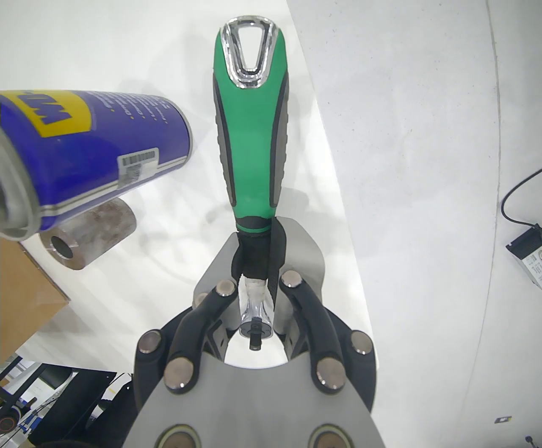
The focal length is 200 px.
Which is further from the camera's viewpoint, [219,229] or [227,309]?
[219,229]

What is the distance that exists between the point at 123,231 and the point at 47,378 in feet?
6.367

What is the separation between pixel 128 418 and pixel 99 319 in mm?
904

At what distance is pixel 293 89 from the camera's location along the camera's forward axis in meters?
0.102

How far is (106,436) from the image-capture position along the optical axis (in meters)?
0.723

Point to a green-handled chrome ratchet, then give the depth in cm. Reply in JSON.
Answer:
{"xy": [250, 127], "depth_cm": 7.7}

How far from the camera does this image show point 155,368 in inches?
2.48

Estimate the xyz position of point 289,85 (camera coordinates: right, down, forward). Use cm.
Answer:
(1.5, -7.3, 10.1)

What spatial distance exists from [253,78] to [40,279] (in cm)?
35.0

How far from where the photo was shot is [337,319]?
0.262ft

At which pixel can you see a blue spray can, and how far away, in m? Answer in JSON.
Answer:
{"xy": [92, 140], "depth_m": 0.070}

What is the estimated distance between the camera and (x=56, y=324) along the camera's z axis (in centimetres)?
33.8

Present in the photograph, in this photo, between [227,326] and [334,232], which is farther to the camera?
[334,232]

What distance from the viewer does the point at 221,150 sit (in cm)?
8.7

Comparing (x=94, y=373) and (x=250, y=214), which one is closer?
(x=250, y=214)

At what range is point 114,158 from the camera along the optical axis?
0.078 metres

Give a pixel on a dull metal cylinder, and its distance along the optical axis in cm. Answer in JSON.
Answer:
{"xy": [91, 237], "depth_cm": 13.6}

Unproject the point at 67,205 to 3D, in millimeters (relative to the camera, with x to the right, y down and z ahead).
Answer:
(-65, -7, 67)

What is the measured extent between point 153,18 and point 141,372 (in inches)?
6.25

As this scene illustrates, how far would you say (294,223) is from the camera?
0.367 feet
